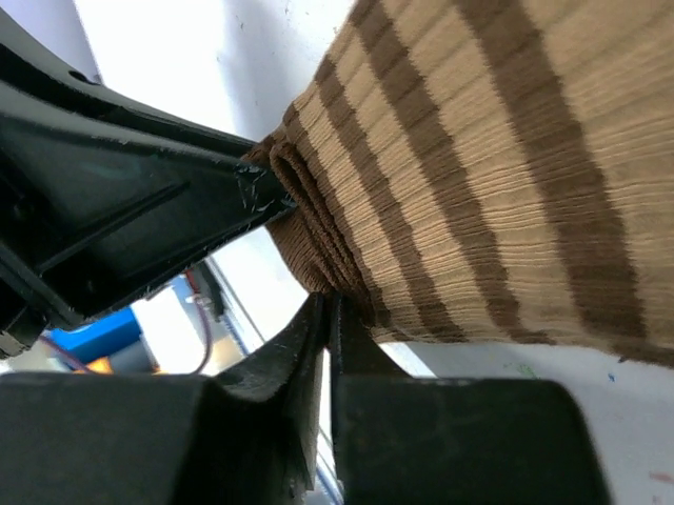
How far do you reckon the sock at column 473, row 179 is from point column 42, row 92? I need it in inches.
Just about 5.3 inches.

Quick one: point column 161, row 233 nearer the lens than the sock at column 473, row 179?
no

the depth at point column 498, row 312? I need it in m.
0.084 metres or so.

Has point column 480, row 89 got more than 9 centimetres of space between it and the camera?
no

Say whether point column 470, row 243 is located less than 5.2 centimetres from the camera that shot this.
no

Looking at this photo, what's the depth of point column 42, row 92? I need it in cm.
Point column 42, row 92 sits about 12.9 centimetres away.

